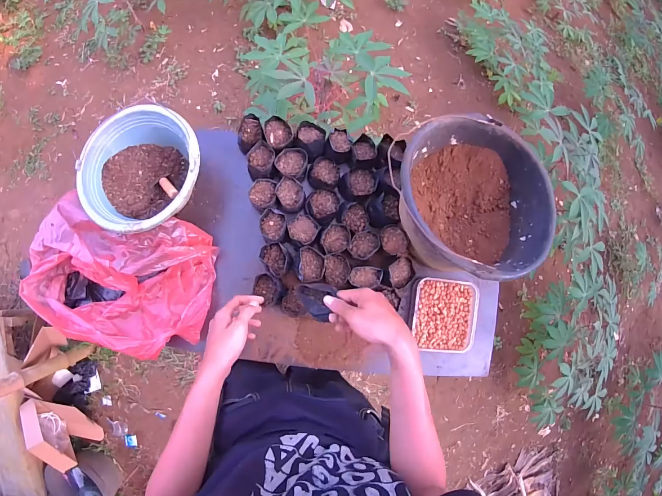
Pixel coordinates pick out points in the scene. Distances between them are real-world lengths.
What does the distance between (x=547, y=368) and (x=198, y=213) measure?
1.843 metres

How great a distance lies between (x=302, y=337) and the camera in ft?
2.292

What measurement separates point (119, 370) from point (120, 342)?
101.2 centimetres

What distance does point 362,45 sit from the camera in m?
1.119

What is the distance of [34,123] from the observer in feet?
4.473

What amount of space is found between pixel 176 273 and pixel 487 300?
71.1 cm

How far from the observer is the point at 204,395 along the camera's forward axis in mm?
409

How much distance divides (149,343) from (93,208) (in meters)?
0.283

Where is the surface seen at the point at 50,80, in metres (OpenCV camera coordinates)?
(-1.661, -1.095, 1.424)

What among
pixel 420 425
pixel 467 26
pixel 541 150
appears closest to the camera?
pixel 420 425

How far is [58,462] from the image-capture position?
0.890 metres

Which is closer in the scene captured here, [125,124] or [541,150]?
[125,124]

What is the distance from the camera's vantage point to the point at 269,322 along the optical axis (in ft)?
2.275

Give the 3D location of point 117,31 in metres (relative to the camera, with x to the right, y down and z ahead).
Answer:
(-0.934, -1.052, 1.161)

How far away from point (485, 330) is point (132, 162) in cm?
89.0

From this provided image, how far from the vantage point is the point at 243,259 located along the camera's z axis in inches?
29.08

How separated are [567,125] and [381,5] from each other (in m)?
1.288

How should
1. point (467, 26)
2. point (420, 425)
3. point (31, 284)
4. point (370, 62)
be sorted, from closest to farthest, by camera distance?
1. point (420, 425)
2. point (31, 284)
3. point (370, 62)
4. point (467, 26)

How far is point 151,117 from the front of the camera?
56.9 centimetres

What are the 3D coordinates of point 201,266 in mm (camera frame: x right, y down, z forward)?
(-264, 39, 675)

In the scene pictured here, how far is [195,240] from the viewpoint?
63.4 centimetres

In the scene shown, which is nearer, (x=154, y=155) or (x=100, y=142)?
(x=100, y=142)

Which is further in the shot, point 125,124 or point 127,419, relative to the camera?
point 127,419
